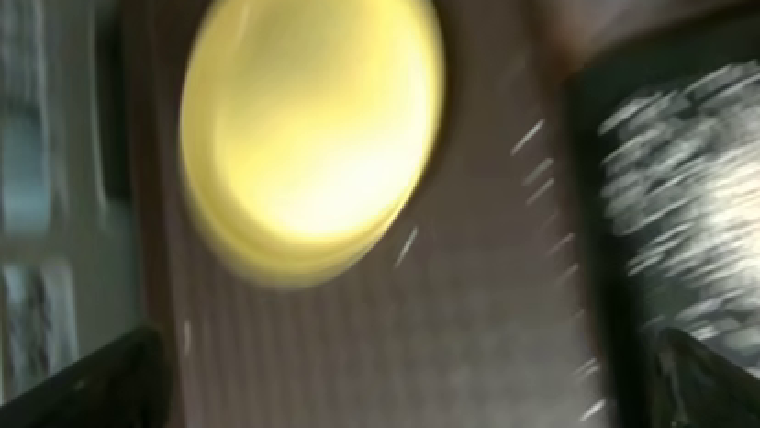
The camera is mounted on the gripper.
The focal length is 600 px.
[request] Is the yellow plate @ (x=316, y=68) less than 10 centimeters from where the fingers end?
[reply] Nope.
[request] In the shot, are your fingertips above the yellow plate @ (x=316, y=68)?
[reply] Nope.
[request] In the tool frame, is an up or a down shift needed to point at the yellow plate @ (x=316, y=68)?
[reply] Down.
